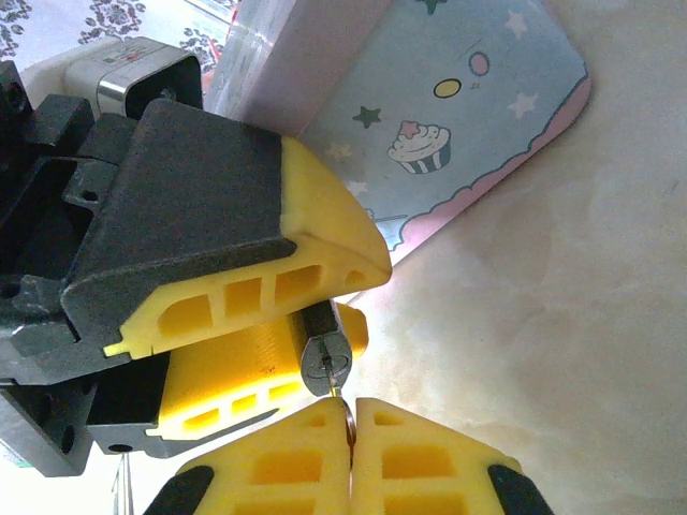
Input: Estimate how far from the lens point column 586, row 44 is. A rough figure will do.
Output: 11 centimetres
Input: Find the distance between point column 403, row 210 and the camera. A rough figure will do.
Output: 13 centimetres
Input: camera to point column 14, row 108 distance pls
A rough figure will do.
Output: 9 centimetres
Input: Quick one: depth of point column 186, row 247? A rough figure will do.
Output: 7 centimetres
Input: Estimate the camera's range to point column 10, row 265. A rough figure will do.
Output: 8 centimetres
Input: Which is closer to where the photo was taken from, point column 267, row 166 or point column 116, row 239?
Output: point column 116, row 239
